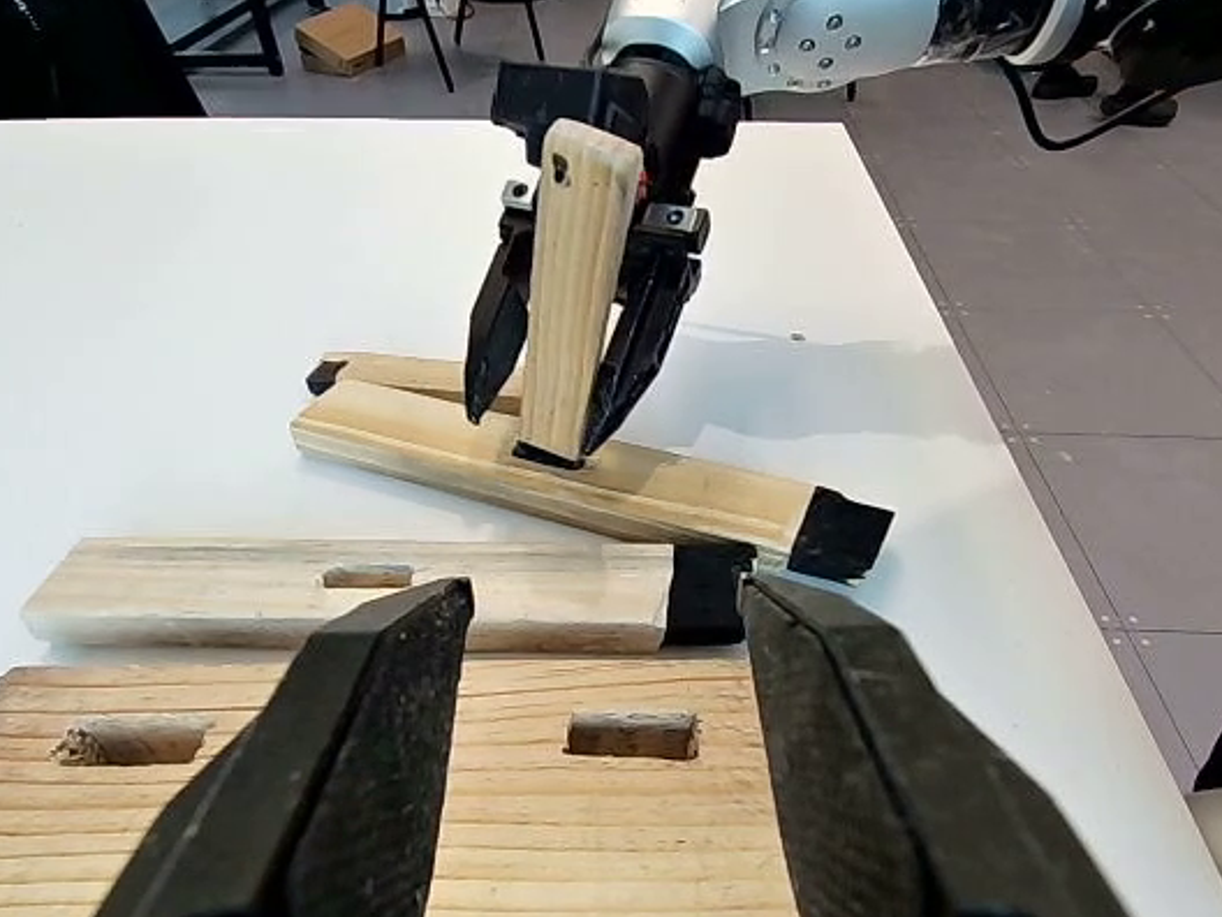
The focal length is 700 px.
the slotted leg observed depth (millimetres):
264
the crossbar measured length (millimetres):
99
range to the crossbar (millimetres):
215
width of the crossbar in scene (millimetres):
27
